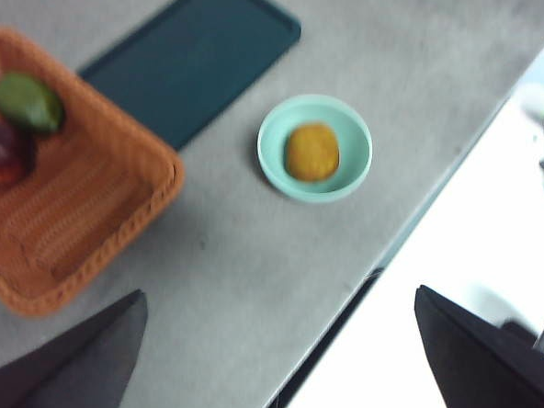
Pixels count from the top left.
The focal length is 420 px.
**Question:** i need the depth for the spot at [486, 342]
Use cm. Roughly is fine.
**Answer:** 9

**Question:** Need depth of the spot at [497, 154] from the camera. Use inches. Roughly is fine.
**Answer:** 20

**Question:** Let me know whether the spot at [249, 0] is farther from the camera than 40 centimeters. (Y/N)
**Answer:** Y

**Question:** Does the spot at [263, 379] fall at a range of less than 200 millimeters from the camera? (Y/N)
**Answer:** N

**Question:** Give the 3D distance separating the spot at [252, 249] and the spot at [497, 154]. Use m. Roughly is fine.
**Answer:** 0.31

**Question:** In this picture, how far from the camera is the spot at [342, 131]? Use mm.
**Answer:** 468

